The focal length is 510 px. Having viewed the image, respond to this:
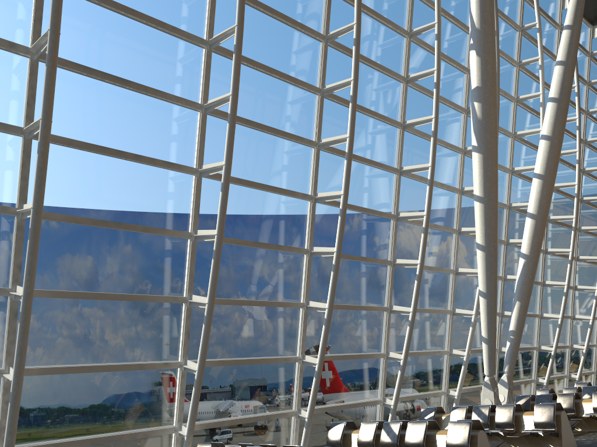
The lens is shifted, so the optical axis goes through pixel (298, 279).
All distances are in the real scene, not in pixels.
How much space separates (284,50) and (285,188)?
2.68 meters

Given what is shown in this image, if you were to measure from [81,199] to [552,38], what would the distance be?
17047 mm

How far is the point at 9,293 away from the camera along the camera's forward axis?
7061 mm

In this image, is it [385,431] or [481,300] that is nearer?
[385,431]

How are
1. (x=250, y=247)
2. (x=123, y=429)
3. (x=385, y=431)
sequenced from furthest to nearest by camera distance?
(x=250, y=247)
(x=385, y=431)
(x=123, y=429)

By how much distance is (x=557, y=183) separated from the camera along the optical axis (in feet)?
60.0

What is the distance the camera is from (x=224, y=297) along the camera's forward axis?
941 centimetres

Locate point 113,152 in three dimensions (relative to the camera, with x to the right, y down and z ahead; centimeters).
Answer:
(-285, -196, 791)

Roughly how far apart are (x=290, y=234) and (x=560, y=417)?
20.6ft

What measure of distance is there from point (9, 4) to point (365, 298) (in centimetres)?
850

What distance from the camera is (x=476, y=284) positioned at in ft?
49.3

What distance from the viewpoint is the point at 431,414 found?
38.8ft

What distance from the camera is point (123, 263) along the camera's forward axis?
8161 mm

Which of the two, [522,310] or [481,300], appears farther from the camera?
[522,310]

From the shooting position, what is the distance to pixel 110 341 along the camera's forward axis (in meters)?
8.08

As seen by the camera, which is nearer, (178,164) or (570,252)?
(178,164)

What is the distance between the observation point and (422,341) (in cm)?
1342

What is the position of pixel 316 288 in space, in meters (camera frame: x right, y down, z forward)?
(0.38, 0.19, 10.89)

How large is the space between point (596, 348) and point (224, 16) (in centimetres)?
1961

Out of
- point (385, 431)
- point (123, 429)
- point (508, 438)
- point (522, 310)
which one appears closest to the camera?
point (123, 429)

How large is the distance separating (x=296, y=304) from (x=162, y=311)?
9.48 feet

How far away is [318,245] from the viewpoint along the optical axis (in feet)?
35.7

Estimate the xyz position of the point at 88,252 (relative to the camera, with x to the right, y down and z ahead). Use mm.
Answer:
(-3190, -400, 7801)
